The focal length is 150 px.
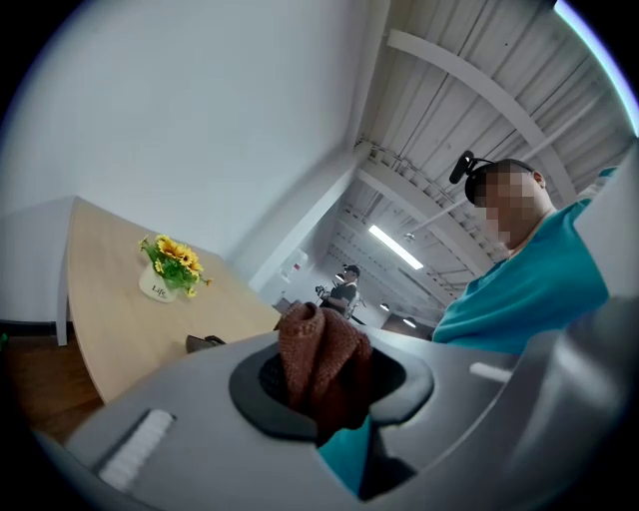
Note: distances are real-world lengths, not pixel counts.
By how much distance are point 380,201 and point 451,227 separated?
126.2 centimetres

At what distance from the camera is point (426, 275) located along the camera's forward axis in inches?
131.95

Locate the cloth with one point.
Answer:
[321, 354]

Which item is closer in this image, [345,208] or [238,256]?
[238,256]

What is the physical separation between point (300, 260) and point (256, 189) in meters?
1.300

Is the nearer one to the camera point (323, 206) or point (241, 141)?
point (241, 141)

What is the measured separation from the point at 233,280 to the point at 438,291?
4392 millimetres

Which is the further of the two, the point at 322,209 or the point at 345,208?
the point at 345,208

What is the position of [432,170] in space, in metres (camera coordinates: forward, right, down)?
(1.443, 1.334, -0.977)

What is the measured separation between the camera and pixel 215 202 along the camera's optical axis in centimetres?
76.2

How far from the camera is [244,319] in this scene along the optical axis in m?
0.594

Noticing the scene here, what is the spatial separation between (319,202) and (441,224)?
165.9 centimetres

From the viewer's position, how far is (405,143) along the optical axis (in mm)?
1392

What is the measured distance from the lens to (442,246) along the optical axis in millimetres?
2271

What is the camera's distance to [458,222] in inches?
67.23

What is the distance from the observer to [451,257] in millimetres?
2306

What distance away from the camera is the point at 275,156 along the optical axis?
0.914 metres

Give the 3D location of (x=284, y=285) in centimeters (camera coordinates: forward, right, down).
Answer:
(198.5, -51.4, 47.5)
